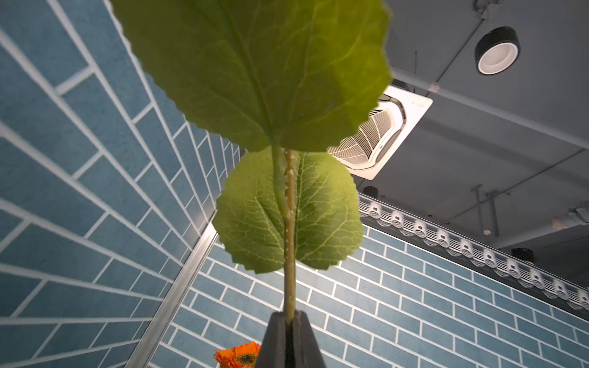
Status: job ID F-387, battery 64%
Query: Camera distance of point (400, 300)?
Result: Roughly 588 mm from the viewpoint.
Query: Point (149, 87): less than 160 mm from camera? Write 1 for yes and 0 for no.
Result: 0
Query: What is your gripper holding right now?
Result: A leafy green plant stem
Query: The stem at (289, 287) and point (455, 246): which one is nearer to the camera?
Result: That's the stem at (289, 287).
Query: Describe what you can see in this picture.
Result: A gripper holds a stem with broad green leaves in front of blue tiled walls, with an orange flower at the bottom edge and a dark grey ceiling with a white vent and round lights above.
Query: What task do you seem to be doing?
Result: I seem to be handling a leafy stem, perhaps to arrange it with flowers.
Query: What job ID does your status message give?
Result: The job ID is F-387.
Query: how far the stem at (289, 287) from point (370, 219)
Result: That's roughly 662 mm.
